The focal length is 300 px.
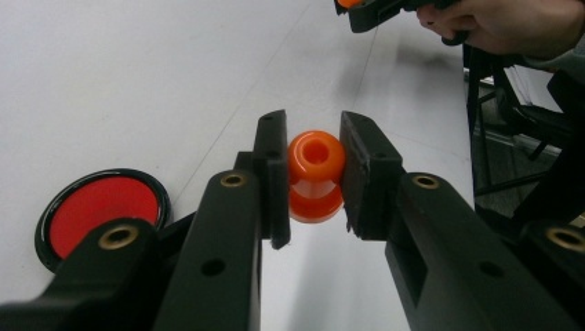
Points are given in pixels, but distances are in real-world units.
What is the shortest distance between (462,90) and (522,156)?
1266mm

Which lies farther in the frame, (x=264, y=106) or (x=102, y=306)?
(x=264, y=106)

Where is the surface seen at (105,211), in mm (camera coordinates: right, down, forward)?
(-107, 26, 171)

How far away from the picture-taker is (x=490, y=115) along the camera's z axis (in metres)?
1.400

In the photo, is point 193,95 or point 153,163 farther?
point 193,95

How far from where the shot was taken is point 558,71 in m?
0.310

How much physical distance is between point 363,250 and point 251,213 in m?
0.145

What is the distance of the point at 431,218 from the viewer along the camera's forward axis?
61 millimetres

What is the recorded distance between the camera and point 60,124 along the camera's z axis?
0.716ft

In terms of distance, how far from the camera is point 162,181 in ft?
0.661

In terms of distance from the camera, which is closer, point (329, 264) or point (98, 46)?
point (329, 264)

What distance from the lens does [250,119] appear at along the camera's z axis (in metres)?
0.247

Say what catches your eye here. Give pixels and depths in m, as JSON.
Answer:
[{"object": "orange stamp", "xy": [315, 174], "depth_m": 0.095}]

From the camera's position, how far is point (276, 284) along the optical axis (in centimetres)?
17.0

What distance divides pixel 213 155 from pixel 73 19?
0.742 feet

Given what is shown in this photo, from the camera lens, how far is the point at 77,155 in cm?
20.5

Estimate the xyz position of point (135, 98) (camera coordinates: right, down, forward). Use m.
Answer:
(-0.129, -0.055, 0.244)
